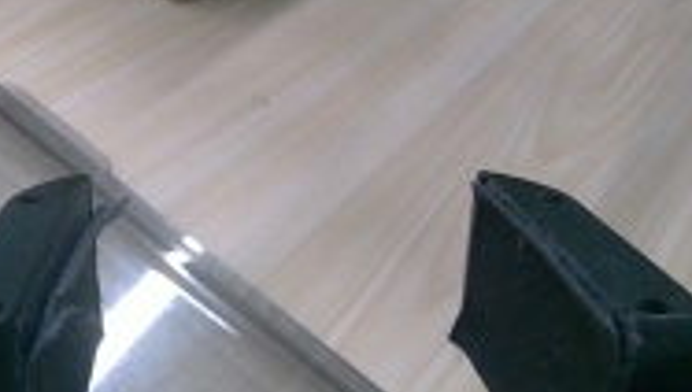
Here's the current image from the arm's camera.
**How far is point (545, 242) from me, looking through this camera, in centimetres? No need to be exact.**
9 cm

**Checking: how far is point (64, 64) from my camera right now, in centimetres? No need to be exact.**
24 cm

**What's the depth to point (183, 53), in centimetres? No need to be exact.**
26 cm

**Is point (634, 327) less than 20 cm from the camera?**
yes

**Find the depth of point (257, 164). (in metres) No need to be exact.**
0.24 m

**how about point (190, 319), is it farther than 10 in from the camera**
no

